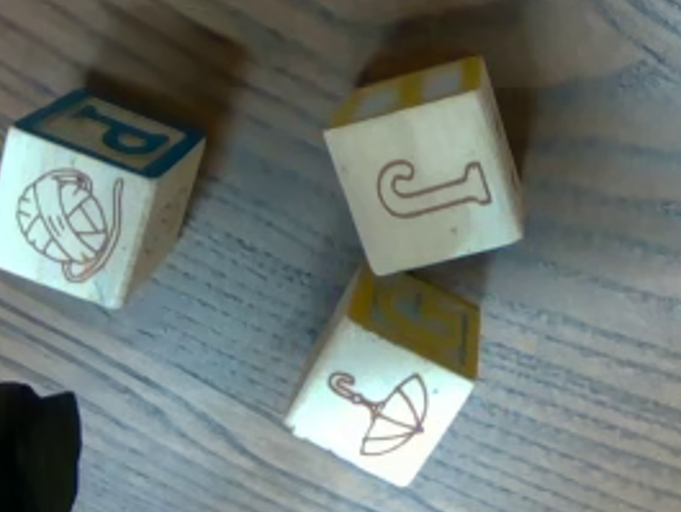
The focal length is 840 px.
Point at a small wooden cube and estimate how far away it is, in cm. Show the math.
Pixel: (98, 168)
Edge pixels: (56, 287), (120, 108)
Span in pixels = sqrt((120 - 56)^2 + (287 - 108)^2) = 190 px
Real span: about 3.8 cm
Depth = focal length * real span / span in pixels = 840 * 3.8 / 190 = 16.8 cm
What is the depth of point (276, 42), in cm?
17.8
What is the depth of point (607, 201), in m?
0.185
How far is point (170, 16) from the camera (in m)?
0.178
